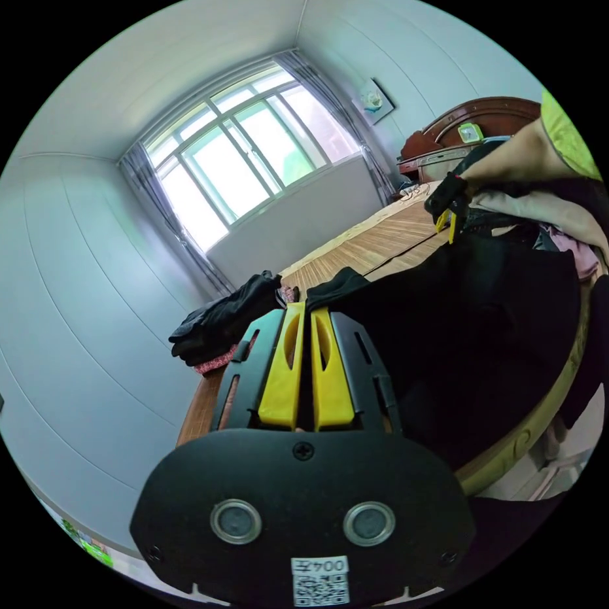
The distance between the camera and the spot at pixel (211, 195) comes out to 6.8 ft.
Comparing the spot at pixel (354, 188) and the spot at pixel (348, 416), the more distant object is the spot at pixel (354, 188).
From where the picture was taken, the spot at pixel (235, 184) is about 6.8 ft away.
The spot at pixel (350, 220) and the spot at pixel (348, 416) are 8.7 ft apart.
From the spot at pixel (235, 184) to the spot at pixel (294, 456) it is 9.1 ft.
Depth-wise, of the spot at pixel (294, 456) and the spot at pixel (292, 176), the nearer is the spot at pixel (294, 456).
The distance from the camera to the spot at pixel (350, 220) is 7.7 ft.
